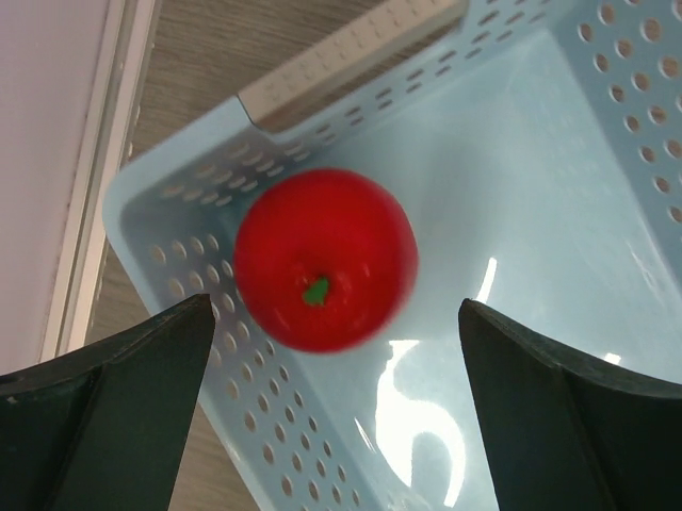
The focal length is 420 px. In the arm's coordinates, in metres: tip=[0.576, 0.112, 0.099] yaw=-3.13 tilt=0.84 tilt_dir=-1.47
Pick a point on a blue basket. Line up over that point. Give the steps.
Blue basket: at (554, 192)
Spot straight below the gripper: (335, 304)
Offset right in the image ≈ 0.102 m
Offset up in the image ≈ 0.048 m
Image right, in the arm's axes = (cos(yaw), sin(yaw)) = (cos(-3.13), sin(-3.13)) = (-1.000, -0.012)
Image up, in the arm's axes = (-sin(yaw), cos(yaw)) = (0.012, -1.000)
Move = offset right * image right + offset up * image up = 0.102 * (-1.000, -0.012) + 0.048 * (0.012, -1.000) = (-0.101, -0.049) m
Goal = tip + move = (0.576, 0.112) + (-0.101, -0.049) = (0.475, 0.063) m
Distance to move = sqrt((-0.101)^2 + (-0.049)^2) = 0.112 m
Lined up before the move (within 0.02 m)? 0.112 >= 0.02, so no
